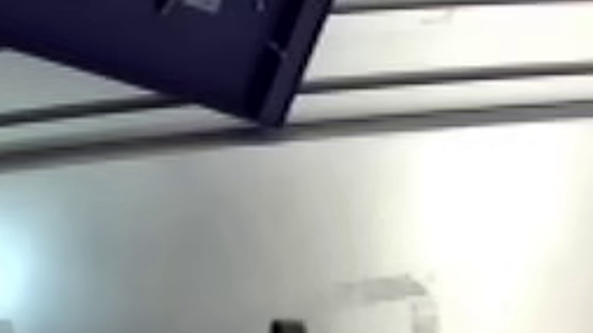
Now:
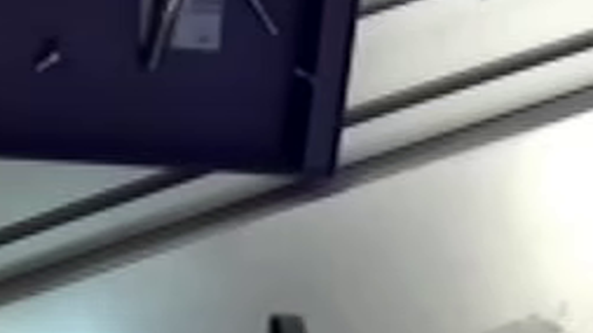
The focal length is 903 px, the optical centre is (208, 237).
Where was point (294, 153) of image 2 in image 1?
[254, 105]
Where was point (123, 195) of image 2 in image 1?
[112, 107]
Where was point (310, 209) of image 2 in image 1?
[255, 151]
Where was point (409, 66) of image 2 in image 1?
[353, 60]
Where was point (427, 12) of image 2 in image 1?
[380, 23]
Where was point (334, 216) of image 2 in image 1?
[272, 161]
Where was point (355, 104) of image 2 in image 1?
[308, 79]
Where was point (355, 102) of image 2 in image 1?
[308, 77]
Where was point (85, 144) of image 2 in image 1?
[95, 60]
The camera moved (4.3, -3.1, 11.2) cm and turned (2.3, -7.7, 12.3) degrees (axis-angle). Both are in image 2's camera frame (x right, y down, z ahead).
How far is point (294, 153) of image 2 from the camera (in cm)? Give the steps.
Match in image 1: (254, 105)
Lens distortion: small
Without the rotation = (254, 105) rotated by (-2.3, 7.7, -12.3) degrees = (350, 120)
Disparity in x = 350 - 294 = 56 px
Pixels from centre = 350 - 208 = 142 px
Depth = (focal length × move right - pixels from centre × move ahead) / disparity = (903 × 4.3 - 142 × 11.2) / 56 = (3882.9 - 1590.4) / 56 = 2292.5 / 56 = 40.9 cm
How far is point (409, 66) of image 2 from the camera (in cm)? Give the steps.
Match in image 1: (353, 60)
Lens distortion: small
Without the rotation = (353, 60) rotated by (-2.3, 7.7, -12.3) degrees = (440, 52)
Disparity in x = 440 - 409 = 31 px
Pixels from centre = 440 - 208 = 232 px
Depth = (focal length × move right - pixels from centre × move ahead) / disparity = (903 × 4.3 - 232 × 11.2) / 31 = (3882.9 - 2598.4) / 31 = 1284.5 / 31 = 41.4 cm
